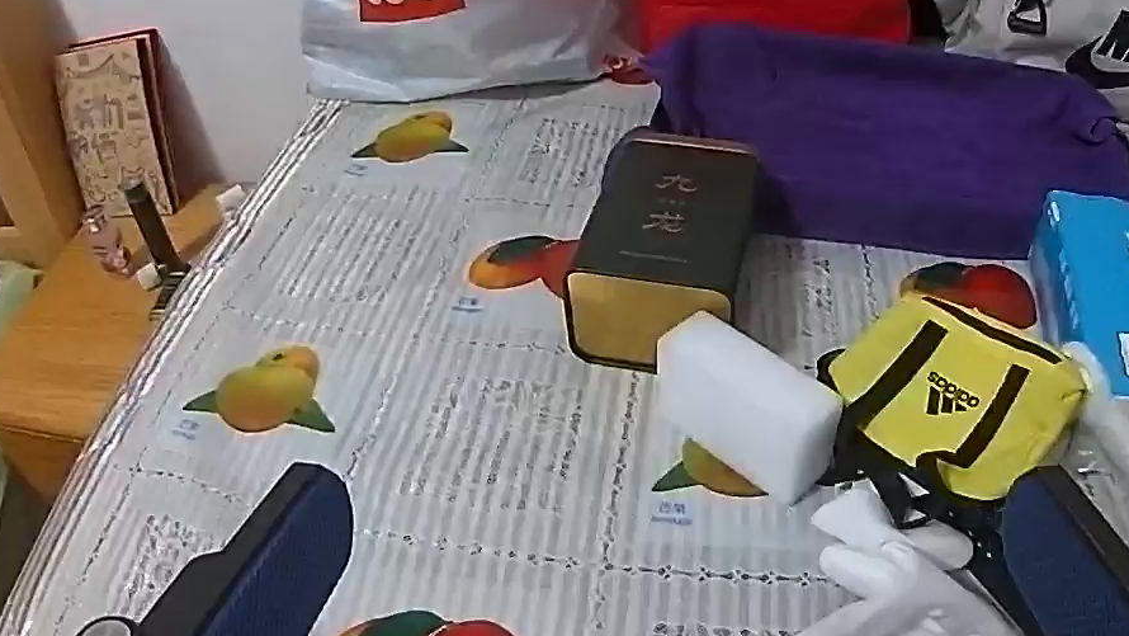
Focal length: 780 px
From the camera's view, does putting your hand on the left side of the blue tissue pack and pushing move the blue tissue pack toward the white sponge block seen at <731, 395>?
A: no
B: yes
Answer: A
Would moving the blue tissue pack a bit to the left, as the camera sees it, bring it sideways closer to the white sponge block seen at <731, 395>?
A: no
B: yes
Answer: B
